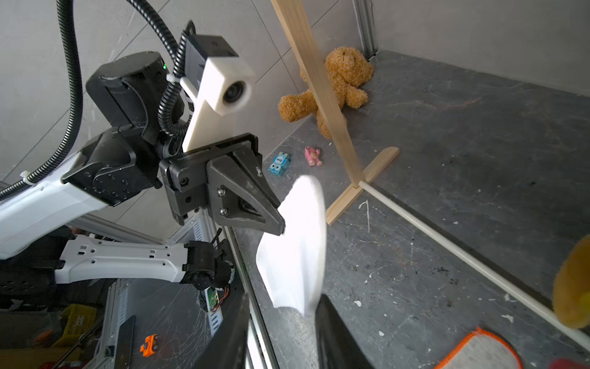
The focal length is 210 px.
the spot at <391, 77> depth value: 23 in
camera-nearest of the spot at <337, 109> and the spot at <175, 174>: The spot at <175, 174>
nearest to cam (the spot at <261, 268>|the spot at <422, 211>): The spot at <261, 268>
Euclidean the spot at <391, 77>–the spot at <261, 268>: 25 in
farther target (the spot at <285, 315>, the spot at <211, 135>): The spot at <285, 315>
